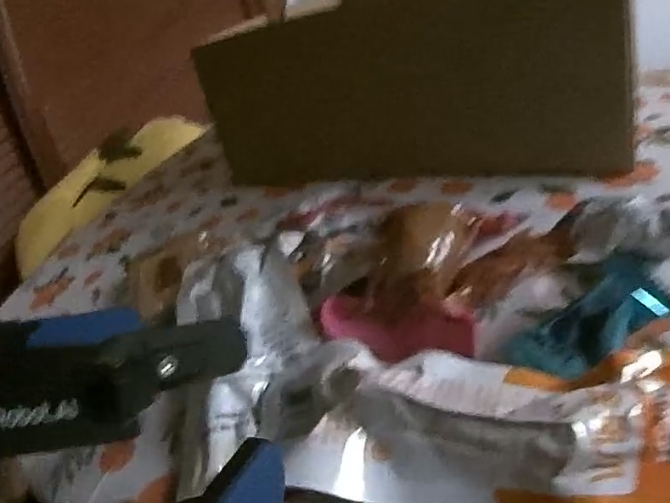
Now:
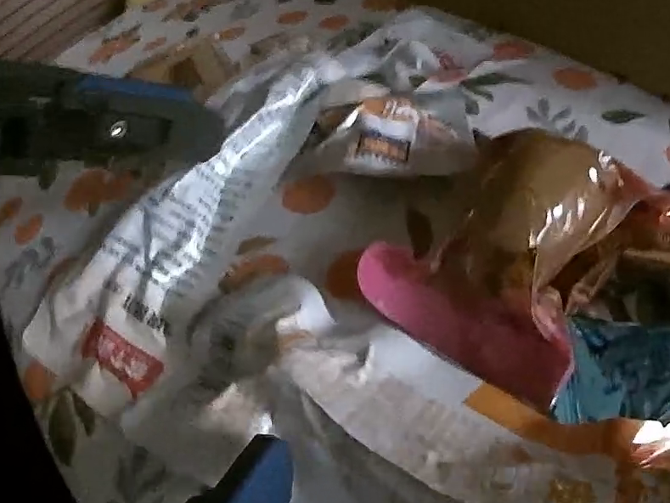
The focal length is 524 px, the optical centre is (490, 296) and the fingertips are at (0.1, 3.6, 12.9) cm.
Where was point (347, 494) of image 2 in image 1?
[442, 462]
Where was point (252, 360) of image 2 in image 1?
[332, 395]
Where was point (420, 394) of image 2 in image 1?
[471, 383]
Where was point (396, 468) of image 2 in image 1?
[479, 418]
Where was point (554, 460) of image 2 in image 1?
[582, 390]
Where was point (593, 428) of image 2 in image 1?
[594, 372]
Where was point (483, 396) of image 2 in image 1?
[515, 375]
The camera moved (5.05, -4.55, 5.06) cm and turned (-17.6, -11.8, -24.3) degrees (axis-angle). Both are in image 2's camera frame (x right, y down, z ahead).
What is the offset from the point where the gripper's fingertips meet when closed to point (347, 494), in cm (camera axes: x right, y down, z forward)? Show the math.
Same point in image 1: (442, 462)
Lens distortion: noticeable, but triangulation still works here
Without the rotation = (442, 462) rotated by (17.6, 11.8, 24.3) degrees = (520, 289)
Shift in y = 289 - 494 = -205 px
Pixels from centre = 289 - 296 = -7 px
Depth = (focal length * move down - pixels from centre * move ahead) / shift = (524 * (-4.55) - (-7) * 5.06) / (-205) = (-2384.2 - (-35.42)) / (-205) = -2348.78 / (-205) = 11.5 cm
Right of the camera: about -3.4 cm
Down from the camera: about 4.7 cm
From the fingertips = (right, down, depth) - fingertips = (-3.4, 4.7, 11.5) - (0.1, 3.6, 12.9) = (-3.5, 1.1, -1.4) cm
If I closed now, would that point be between the fingertips? maybe
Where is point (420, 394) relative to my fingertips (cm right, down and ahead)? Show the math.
Same point in image 1: (471, 383)
Lens distortion: small
Without the rotation = (471, 383) rotated by (17.6, 11.8, 24.3) degrees = (577, 232)
Shift in y = 232 - 394 = -162 px
Pixels from centre = 232 - 296 = -64 px
Depth = (focal length * move down - pixels from centre * move ahead) / shift = (524 * (-4.55) - (-64) * 5.06) / (-162) = (-2384.2 - (-323.84)) / (-162) = -2060.36 / (-162) = 12.7 cm
Right of the camera = (x - centre x) * depth / focal length = (420 - 490) * 12.7 / 524 = -1.7 cm
Down from the camera = (y - centre y) * depth / focal length = (394 - 296) * 12.7 / 524 = 2.4 cm
From the fingertips = (right, down, depth) - fingertips = (-1.7, 2.4, 12.7) - (0.1, 3.6, 12.9) = (-1.8, -1.2, -0.2) cm
If I closed now, would that point be between the fingertips? maybe
